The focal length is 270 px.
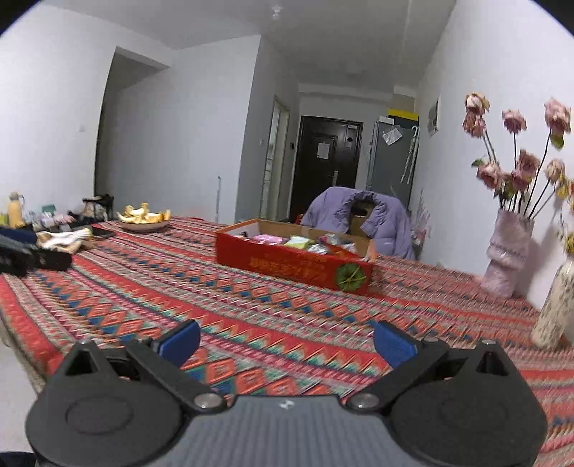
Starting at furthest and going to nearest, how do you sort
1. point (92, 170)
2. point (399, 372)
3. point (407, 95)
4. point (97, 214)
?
point (407, 95), point (92, 170), point (97, 214), point (399, 372)

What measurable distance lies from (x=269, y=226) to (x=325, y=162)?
173.14 inches

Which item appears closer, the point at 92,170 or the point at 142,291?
the point at 142,291

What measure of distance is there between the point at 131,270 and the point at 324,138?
4.809 meters

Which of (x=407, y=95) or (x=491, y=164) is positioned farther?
(x=407, y=95)

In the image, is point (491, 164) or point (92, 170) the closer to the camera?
point (491, 164)

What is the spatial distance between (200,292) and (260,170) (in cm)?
335.2

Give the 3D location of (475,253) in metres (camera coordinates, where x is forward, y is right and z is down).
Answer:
(1.008, 0.857, -0.026)

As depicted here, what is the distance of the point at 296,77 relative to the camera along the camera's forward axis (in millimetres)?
3811

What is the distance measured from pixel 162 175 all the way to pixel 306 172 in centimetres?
268.6

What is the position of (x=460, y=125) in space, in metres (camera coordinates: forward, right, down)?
(1.273, 1.093, -0.850)

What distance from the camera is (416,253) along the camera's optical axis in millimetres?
2041

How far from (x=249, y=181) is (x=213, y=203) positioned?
21.52 inches

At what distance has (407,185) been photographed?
9.413ft

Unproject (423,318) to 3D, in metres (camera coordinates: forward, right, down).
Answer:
(0.421, 0.238, 0.104)

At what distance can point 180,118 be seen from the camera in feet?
9.466

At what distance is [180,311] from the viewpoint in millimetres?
362

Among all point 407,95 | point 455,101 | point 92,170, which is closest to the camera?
point 455,101

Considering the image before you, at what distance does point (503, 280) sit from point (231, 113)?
3060 millimetres

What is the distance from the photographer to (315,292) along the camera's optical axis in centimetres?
48.8

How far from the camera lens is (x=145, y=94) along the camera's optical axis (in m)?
2.903

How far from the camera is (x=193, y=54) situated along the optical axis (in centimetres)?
258.6

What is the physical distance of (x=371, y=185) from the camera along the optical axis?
2.996 meters
